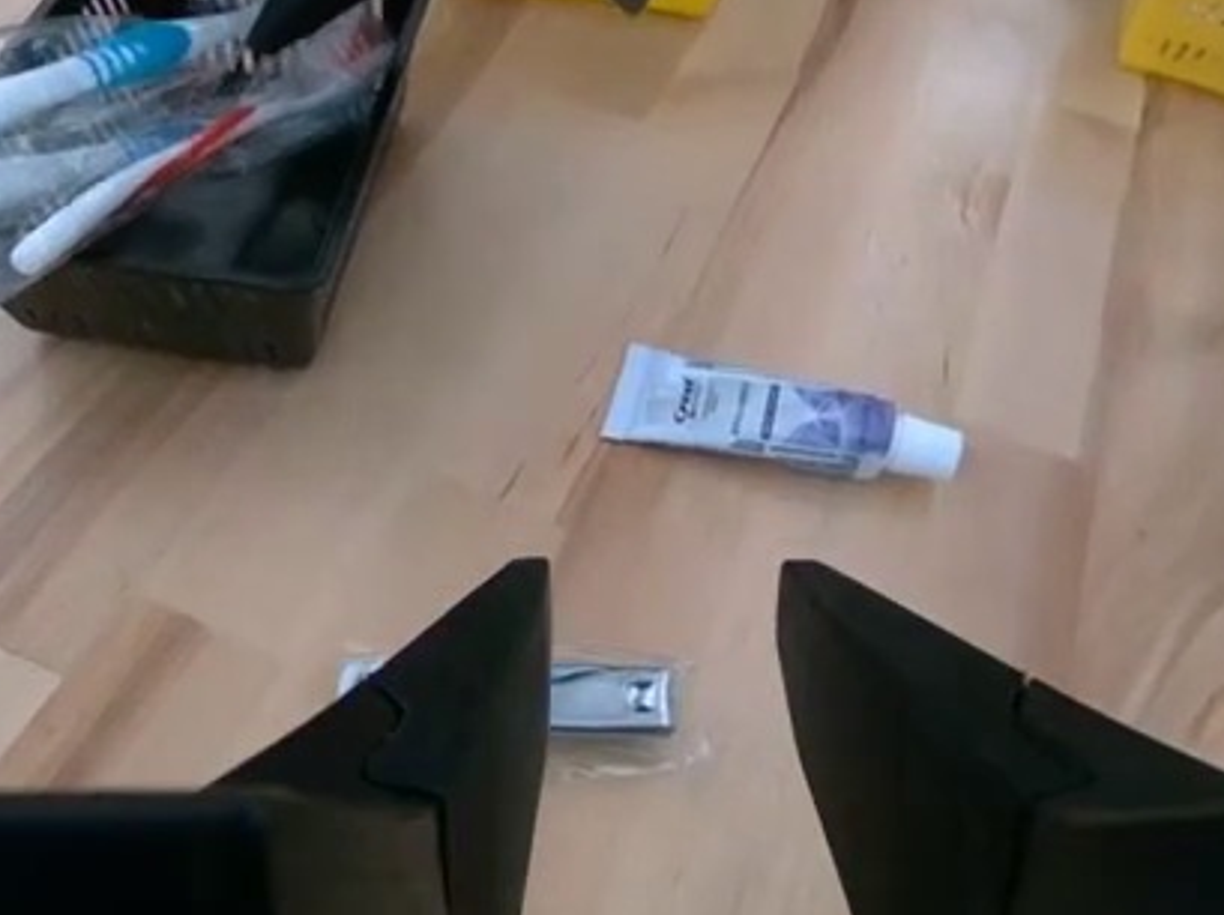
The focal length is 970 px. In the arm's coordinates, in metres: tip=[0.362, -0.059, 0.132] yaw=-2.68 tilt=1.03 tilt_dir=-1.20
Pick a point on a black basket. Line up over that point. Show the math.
Black basket: at (204, 282)
Spot straight below the gripper: (546, 901)
Gap right in the image: about -0.093 m
Gap up in the image: about 0.127 m
Image right, in the arm's axes = (cos(yaw), sin(yaw)) = (cos(-2.68), sin(-2.68)) = (-0.895, -0.445)
Image up, in the arm's axes = (-sin(yaw), cos(yaw)) = (0.445, -0.895)
Move = gap right * image right + gap up * image up = -0.093 * (-0.895, -0.445) + 0.127 * (0.445, -0.895) = (0.140, -0.072) m
Goal = tip + move = (0.362, -0.059) + (0.140, -0.072) = (0.502, -0.131) m
Length of the move = sqrt(0.140^2 + (-0.072)^2) = 0.157 m
Lined up before moving (within 0.02 m)? 0.157 >= 0.02, so no
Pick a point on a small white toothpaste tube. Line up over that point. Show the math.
Small white toothpaste tube: at (689, 405)
Spot straight below the gripper: (546, 901)
Gap right in the image: about 0.036 m
Gap up in the image: about 0.132 m
Image right, in the arm's axes = (cos(yaw), sin(yaw)) = (cos(-2.68), sin(-2.68)) = (-0.895, -0.445)
Image up, in the arm's axes = (-sin(yaw), cos(yaw)) = (0.445, -0.895)
Move = gap right * image right + gap up * image up = 0.036 * (-0.895, -0.445) + 0.132 * (0.445, -0.895) = (0.027, -0.134) m
Goal = tip + move = (0.362, -0.059) + (0.027, -0.134) = (0.389, -0.193) m
Length of the move = sqrt(0.027^2 + (-0.134)^2) = 0.137 m
Lined up before moving (within 0.02 m)? 0.137 >= 0.02, so no
